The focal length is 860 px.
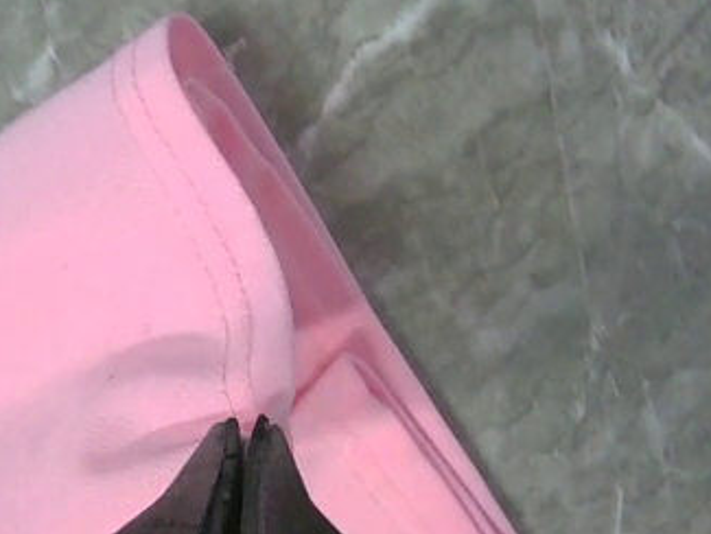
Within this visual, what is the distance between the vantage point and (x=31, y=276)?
193mm

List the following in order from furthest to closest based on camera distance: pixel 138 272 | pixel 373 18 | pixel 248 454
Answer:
1. pixel 373 18
2. pixel 138 272
3. pixel 248 454

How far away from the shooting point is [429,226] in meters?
0.22

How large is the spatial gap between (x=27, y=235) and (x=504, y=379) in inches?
4.77

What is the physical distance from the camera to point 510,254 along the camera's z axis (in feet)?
0.71

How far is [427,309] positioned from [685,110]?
0.07m

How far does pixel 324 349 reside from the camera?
0.21m

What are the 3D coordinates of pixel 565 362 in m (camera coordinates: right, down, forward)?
(0.052, 0.024, 0.218)

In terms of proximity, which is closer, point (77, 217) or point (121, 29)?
point (77, 217)

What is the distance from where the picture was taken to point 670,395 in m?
0.22

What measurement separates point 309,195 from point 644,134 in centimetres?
8.0

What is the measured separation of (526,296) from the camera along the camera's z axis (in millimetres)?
217

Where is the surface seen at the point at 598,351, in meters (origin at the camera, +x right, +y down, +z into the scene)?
(0.059, 0.021, 0.217)

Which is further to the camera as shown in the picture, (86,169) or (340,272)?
(340,272)

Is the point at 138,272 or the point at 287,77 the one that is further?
the point at 287,77

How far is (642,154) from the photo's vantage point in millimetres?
210

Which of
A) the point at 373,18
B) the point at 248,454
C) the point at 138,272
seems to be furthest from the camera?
the point at 373,18

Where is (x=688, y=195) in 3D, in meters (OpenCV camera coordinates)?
(0.077, -0.016, 0.210)

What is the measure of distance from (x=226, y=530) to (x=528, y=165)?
139 mm

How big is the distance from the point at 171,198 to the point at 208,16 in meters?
0.06

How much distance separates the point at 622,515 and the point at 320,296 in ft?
0.31

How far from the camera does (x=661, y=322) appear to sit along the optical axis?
0.21m

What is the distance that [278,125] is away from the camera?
0.22 meters
